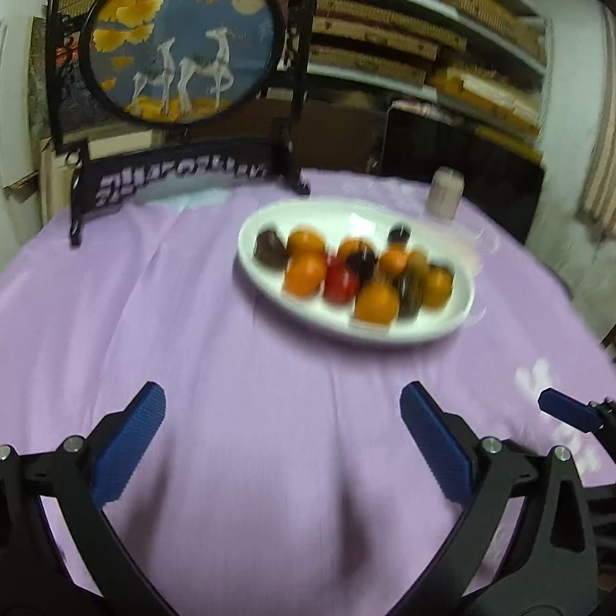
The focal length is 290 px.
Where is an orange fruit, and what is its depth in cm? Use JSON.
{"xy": [377, 304], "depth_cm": 21.7}
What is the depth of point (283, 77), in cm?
91.7
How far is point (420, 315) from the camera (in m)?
0.258
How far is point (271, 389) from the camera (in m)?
0.197
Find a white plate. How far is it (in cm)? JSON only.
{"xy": [338, 218], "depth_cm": 38.1}
